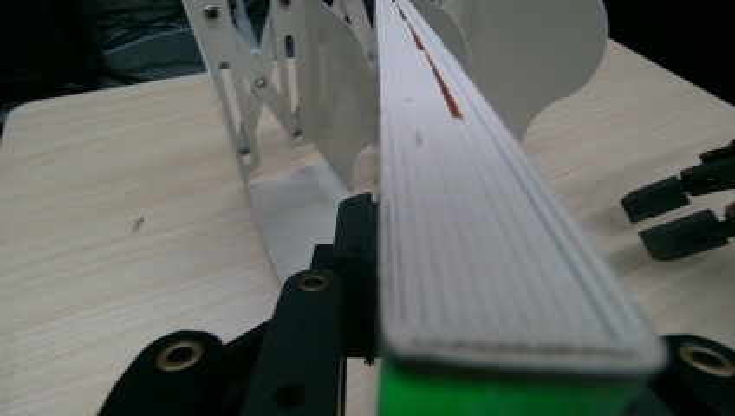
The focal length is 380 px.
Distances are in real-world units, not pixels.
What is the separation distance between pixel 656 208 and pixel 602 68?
32.8 centimetres

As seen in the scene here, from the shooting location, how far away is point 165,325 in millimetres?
252

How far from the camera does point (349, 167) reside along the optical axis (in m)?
0.31

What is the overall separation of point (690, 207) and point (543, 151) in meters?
0.14

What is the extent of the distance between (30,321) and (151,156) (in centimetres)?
16.4

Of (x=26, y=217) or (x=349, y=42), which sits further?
(x=26, y=217)

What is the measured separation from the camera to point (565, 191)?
36.1 cm

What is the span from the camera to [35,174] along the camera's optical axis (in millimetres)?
330

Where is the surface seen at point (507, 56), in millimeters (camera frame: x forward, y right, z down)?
(308, 115, -125)

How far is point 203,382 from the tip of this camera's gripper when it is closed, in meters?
0.07

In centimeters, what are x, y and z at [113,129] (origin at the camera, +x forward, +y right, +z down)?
(37.4, -25.5, -8.0)

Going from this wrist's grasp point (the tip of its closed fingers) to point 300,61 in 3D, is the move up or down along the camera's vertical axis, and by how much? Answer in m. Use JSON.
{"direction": "up", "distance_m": 0.120}

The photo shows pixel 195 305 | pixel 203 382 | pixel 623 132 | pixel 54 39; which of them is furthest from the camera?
pixel 54 39

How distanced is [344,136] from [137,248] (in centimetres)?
18.1

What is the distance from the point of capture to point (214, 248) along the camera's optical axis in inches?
11.55

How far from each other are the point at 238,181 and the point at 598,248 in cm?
32.1

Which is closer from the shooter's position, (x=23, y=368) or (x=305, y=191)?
(x=23, y=368)

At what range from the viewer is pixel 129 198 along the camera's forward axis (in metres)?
0.32

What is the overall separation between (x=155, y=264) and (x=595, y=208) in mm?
381

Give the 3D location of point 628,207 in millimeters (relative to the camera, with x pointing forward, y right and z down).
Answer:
(296, 207, -1)

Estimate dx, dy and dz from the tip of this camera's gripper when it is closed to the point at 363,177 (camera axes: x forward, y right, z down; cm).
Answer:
(24.1, -1.4, -3.6)

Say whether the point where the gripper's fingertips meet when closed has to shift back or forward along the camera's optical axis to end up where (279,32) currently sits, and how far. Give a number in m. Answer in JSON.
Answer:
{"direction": "forward", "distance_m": 0.152}

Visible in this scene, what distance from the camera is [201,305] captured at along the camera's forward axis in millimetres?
262

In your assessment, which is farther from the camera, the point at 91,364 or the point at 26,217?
the point at 26,217

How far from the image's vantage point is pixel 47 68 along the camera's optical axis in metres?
1.11

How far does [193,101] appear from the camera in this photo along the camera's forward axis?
0.41 meters

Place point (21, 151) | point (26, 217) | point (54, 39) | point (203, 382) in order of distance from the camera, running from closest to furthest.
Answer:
point (203, 382)
point (26, 217)
point (21, 151)
point (54, 39)
